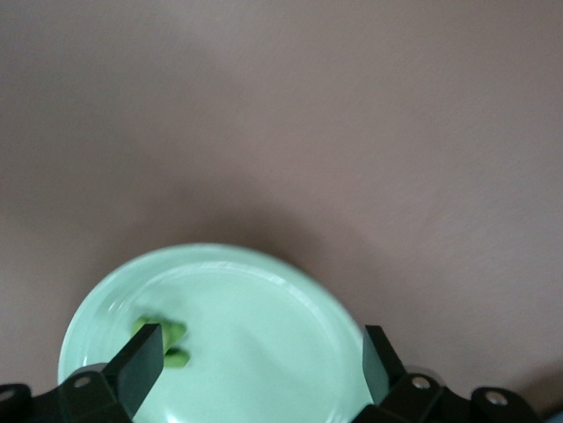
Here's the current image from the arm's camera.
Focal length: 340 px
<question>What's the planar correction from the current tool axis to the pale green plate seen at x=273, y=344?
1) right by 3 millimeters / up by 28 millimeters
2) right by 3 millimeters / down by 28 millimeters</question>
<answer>2</answer>
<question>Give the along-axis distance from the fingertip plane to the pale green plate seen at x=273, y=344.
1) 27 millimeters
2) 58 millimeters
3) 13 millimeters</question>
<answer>2</answer>
